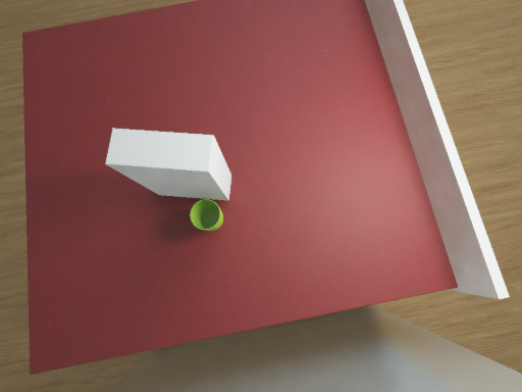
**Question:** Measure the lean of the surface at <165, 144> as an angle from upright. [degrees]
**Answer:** 90

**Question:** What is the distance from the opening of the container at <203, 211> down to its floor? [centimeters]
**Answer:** 7

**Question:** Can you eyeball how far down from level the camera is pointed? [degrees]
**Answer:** 78

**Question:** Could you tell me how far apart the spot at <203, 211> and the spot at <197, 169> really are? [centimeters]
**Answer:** 25

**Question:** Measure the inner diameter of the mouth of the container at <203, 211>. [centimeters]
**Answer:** 6

